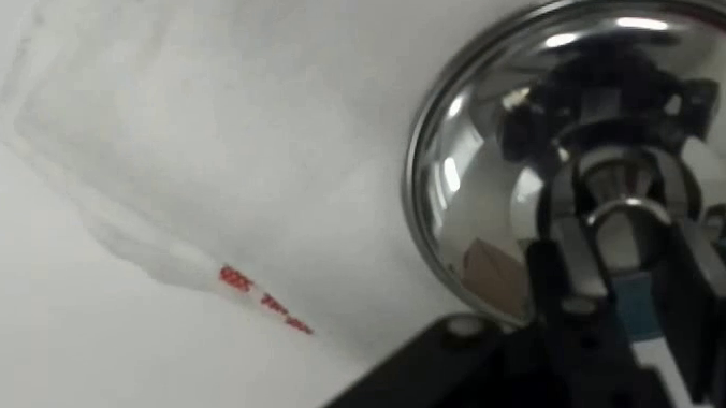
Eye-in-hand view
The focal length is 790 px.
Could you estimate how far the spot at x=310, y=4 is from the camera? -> 7.3 inches
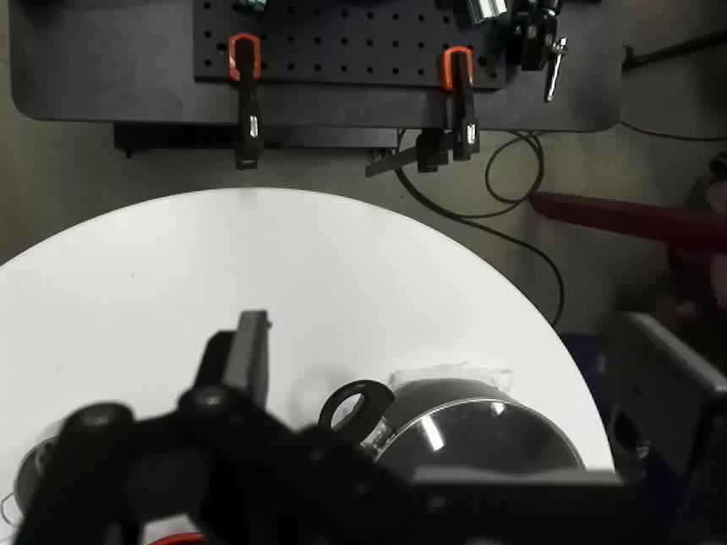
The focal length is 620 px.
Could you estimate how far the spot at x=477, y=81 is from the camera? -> 24.2 inches
